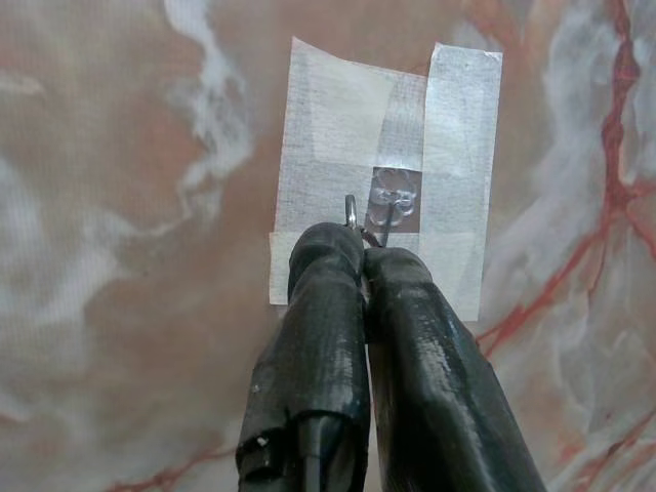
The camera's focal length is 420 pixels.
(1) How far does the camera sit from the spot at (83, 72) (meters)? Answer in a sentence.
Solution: Measured from the camera, the spot at (83, 72) is 0.118m away.
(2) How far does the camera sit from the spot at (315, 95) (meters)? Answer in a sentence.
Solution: Measured from the camera, the spot at (315, 95) is 0.137m away.
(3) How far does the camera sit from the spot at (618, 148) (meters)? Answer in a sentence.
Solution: Measured from the camera, the spot at (618, 148) is 0.188m away.
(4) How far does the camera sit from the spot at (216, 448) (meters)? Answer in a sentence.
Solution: Measured from the camera, the spot at (216, 448) is 0.161m away.
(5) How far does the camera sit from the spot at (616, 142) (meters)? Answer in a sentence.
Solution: Measured from the camera, the spot at (616, 142) is 0.187m away.
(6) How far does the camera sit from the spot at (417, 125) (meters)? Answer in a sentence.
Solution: Measured from the camera, the spot at (417, 125) is 0.150m away.
